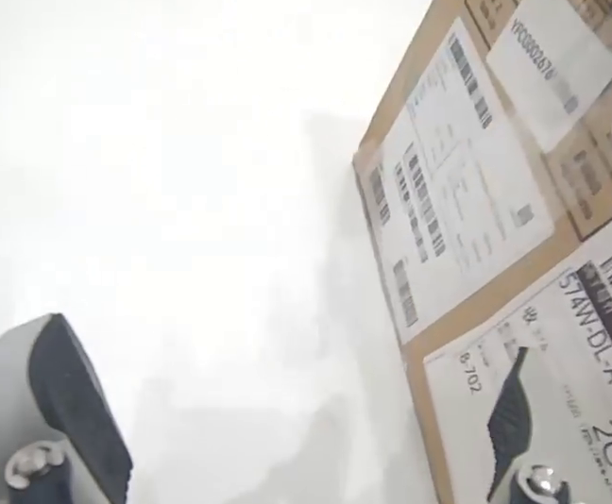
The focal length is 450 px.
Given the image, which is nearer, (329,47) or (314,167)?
(314,167)

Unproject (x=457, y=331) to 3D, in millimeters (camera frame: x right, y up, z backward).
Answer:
(60, -31, -176)

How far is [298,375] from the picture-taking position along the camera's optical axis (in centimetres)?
19.5

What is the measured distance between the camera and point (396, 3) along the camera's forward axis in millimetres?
400

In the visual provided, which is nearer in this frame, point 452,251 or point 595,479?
point 595,479

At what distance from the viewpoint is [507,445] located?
96mm

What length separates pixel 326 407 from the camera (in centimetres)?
19.0

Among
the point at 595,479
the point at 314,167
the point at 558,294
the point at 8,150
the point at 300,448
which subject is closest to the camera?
the point at 595,479

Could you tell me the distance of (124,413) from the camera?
0.537 ft

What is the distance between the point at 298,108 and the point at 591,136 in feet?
0.621

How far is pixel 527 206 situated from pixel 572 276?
0.029m

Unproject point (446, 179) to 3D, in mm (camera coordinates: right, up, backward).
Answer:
(56, 28, -190)

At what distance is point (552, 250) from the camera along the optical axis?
0.139 metres

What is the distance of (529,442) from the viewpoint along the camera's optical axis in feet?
0.291

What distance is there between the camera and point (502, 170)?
161 millimetres

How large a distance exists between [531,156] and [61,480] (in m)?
0.156

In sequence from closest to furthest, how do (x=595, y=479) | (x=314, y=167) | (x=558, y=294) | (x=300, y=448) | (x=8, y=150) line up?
1. (x=595, y=479)
2. (x=558, y=294)
3. (x=300, y=448)
4. (x=8, y=150)
5. (x=314, y=167)

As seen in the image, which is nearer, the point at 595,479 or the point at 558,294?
the point at 595,479

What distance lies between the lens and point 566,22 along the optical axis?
142 mm

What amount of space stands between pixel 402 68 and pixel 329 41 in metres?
0.131

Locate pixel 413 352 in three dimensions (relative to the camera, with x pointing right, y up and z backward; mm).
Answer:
(49, -46, -204)

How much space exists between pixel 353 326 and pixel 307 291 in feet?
0.092

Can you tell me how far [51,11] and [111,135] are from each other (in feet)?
0.322
